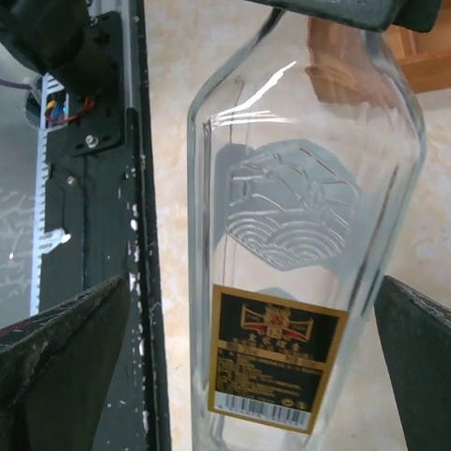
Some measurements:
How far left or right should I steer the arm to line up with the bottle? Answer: About 0.6 inches to the right.
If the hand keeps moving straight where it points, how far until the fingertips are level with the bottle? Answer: Around 0.3 inches to go.
